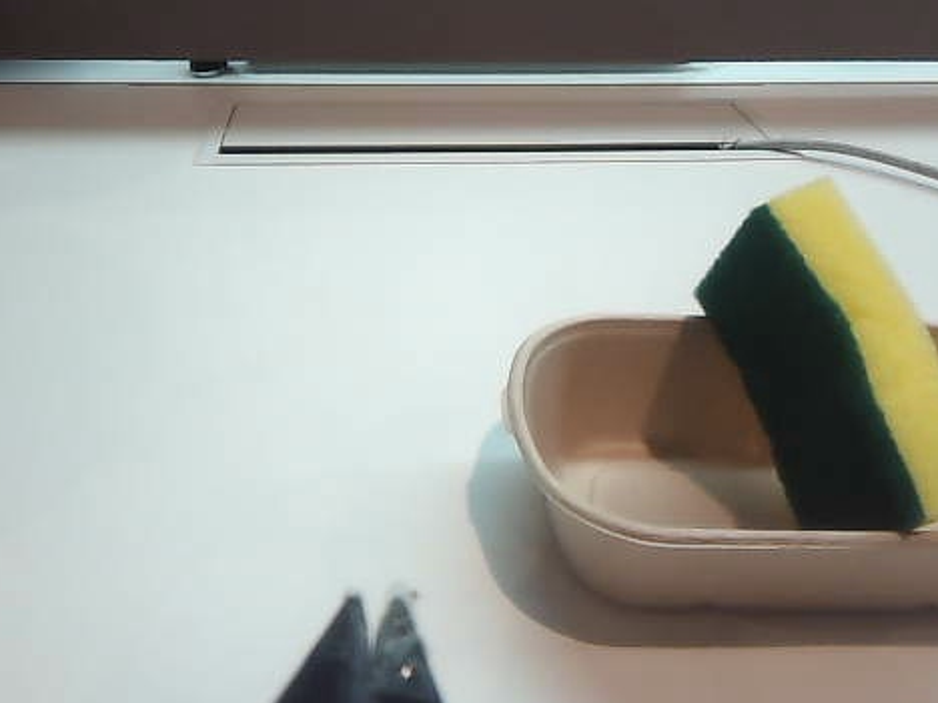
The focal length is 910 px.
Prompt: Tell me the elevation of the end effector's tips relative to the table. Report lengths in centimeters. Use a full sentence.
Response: The fingertips are 15 centimeters off the table.

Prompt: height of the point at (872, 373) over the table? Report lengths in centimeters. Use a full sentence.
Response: Measured up from the table, the point at (872, 373) is at 8 centimeters.

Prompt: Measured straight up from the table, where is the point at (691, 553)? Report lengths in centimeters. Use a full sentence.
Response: The point at (691, 553) is 4 centimeters above the table.

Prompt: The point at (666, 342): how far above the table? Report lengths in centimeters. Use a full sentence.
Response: The point at (666, 342) is 4 centimeters above the table.

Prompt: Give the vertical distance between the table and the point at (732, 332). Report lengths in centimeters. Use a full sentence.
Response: Measured up from the table, the point at (732, 332) is at 6 centimeters.

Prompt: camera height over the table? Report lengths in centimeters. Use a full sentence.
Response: The camera is 23 centimeters above the table.

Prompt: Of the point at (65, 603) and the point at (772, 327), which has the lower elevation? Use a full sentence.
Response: Of the point at (65, 603) and the point at (772, 327), the point at (65, 603) is lower.

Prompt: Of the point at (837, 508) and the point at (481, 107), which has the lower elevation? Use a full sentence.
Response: Of the point at (837, 508) and the point at (481, 107), the point at (481, 107) is lower.

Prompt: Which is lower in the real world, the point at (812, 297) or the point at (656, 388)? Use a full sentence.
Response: Of the point at (812, 297) and the point at (656, 388), the point at (656, 388) is lower.

